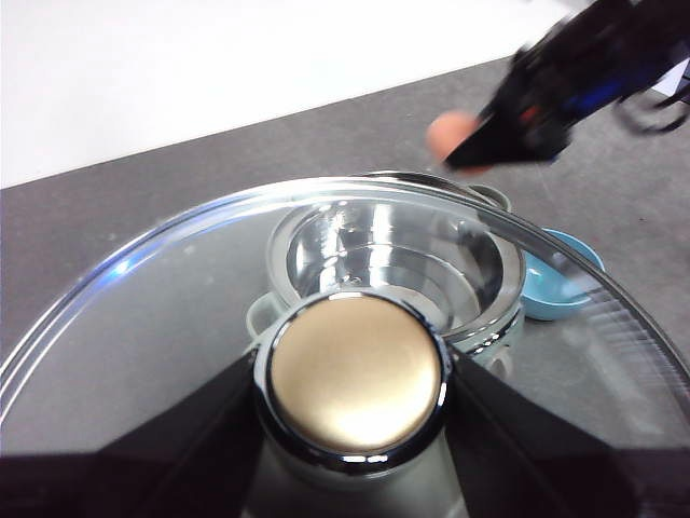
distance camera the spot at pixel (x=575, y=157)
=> ~31.3 inches
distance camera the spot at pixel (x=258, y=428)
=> ~4.5 inches
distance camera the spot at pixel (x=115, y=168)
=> ~31.1 inches
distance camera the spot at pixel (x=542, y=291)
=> ~21.1 inches
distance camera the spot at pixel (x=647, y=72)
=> ~12.4 inches
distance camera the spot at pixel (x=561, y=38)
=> ~13.0 inches
